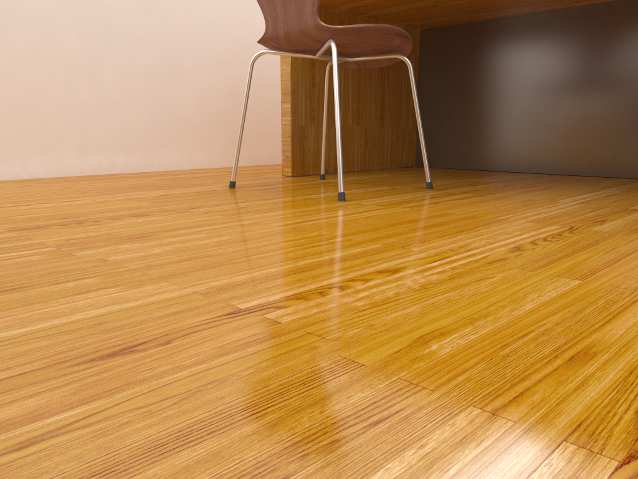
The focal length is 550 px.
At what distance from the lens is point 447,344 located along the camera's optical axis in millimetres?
417

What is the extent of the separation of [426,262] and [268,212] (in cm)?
47

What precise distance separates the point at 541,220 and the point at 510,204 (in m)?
0.22

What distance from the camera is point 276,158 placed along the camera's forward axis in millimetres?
2570

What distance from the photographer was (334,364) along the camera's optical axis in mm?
381

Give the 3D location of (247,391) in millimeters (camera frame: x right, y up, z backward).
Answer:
(-44, -94, -342)

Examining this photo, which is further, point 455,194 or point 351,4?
point 351,4

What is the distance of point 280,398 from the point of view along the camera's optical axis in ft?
1.09

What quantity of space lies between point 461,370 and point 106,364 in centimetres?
24

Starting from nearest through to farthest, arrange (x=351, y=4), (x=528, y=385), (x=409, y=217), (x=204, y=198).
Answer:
1. (x=528, y=385)
2. (x=409, y=217)
3. (x=204, y=198)
4. (x=351, y=4)

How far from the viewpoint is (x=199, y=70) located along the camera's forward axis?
222cm

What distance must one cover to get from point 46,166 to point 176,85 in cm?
59

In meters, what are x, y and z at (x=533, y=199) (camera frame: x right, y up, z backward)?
(0.50, 0.09, -1.28)

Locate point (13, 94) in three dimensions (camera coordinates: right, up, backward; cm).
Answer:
(-97, 46, -175)

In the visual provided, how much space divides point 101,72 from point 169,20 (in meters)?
0.35

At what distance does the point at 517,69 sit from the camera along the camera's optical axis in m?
2.01

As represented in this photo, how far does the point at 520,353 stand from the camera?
1.31ft

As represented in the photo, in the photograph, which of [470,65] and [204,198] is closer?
[204,198]

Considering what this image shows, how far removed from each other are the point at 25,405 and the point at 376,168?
76.3 inches

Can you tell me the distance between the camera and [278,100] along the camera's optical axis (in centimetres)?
253

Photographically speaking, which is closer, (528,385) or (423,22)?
(528,385)

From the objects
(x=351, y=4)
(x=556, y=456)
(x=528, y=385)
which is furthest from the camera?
(x=351, y=4)

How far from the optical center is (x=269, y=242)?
79 centimetres
